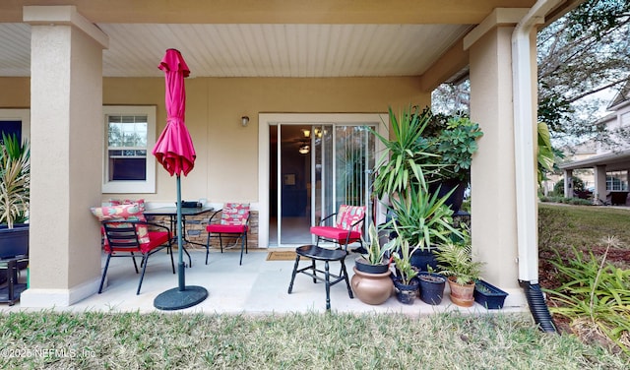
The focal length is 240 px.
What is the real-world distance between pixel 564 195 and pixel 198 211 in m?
21.1

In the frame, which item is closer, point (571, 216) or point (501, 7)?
point (501, 7)

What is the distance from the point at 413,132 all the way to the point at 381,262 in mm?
1554

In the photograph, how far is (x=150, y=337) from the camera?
6.02 ft

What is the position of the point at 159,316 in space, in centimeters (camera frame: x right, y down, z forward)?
(-137, 116, 209)

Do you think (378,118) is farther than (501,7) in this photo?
Yes

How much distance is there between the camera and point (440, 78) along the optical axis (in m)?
3.72

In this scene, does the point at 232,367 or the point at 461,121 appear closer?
the point at 232,367

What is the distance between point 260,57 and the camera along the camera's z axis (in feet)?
12.0

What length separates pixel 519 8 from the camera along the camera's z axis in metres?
2.31

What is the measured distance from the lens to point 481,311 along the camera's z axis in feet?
7.14

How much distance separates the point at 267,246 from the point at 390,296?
2474mm

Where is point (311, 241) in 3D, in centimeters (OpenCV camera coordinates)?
(-7, 108, 453)

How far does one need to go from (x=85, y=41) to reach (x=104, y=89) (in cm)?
223

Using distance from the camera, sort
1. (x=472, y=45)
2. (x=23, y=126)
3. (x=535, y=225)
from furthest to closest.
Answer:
(x=23, y=126), (x=472, y=45), (x=535, y=225)

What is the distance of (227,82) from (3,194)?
124 inches

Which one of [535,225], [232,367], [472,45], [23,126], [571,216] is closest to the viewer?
[232,367]

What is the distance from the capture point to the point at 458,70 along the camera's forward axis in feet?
11.3

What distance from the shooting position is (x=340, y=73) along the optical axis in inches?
164

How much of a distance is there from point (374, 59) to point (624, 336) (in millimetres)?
3931

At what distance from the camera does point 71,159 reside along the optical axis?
2285 mm

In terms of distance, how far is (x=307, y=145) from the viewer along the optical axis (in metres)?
5.07

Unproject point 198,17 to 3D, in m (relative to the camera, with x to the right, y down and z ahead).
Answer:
(-1.19, -1.71, 2.41)
